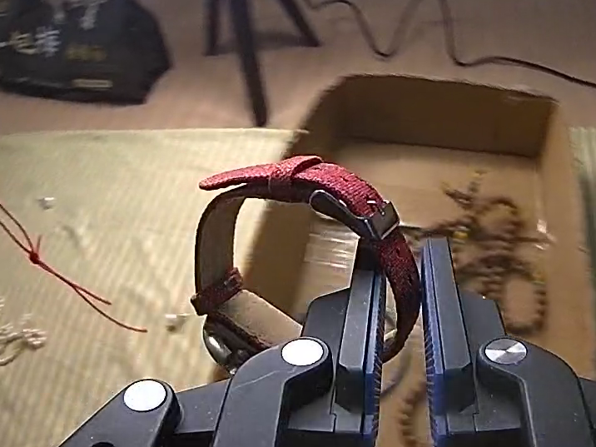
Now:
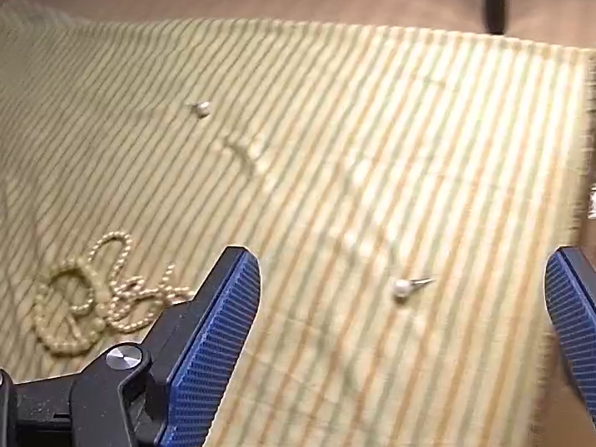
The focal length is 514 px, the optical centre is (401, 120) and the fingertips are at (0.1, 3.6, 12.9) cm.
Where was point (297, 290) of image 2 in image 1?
[106, 326]
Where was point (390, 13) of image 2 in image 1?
[181, 117]
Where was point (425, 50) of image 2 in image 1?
[199, 145]
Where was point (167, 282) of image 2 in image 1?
[25, 326]
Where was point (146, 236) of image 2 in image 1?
[12, 297]
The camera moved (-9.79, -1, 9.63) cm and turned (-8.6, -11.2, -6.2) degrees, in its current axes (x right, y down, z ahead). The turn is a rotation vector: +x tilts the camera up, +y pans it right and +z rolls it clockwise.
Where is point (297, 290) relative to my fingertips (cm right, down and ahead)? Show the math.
Match in image 1: (106, 326)
Lens distortion: too large to triangulate
Depth by eye ≈ 23.5 cm
Right of the camera ≈ -5.0 cm
Down from the camera ≈ 8.2 cm
From the fingertips = (right, down, depth) − fingertips = (-5.0, 8.2, 23.5) − (0.1, 3.6, 12.9) = (-5.1, 4.6, 10.6) cm
Between the fingers? no
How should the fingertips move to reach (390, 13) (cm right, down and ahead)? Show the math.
Match in image 1: (181, 117)
Lens distortion: too large to triangulate
Depth by eye ≈ 35.8 cm
Right of the camera = (x − centre x) × depth ÷ focal length = (390 − 401) × 35.8 ÷ 514 = -0.8 cm
Down from the camera = (y − centre y) × depth ÷ focal length = (13 − 120) × 35.8 ÷ 514 = -7.5 cm
From the fingertips = (right, down, depth) − fingertips = (-0.8, -7.5, 35.8) − (0.1, 3.6, 12.9) = (-0.9, -11.1, 22.9) cm
Between the fingers? no
